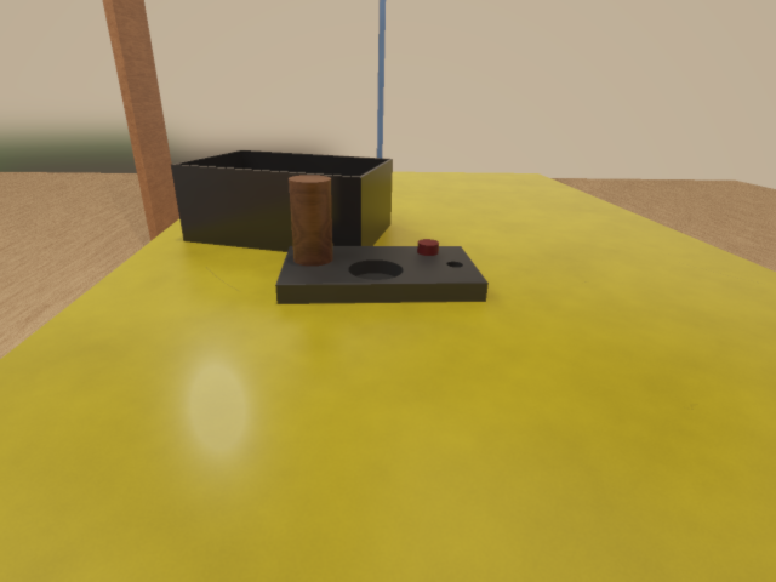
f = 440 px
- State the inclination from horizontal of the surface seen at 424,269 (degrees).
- around 0°
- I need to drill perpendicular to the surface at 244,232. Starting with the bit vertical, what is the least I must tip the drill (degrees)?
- around 90°
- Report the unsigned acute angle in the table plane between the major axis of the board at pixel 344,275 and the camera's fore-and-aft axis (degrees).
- around 84°
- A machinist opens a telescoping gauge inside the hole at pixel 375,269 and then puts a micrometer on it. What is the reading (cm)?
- around 4 cm
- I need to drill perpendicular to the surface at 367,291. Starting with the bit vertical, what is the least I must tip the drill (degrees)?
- around 90°
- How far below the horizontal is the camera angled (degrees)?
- around 24°
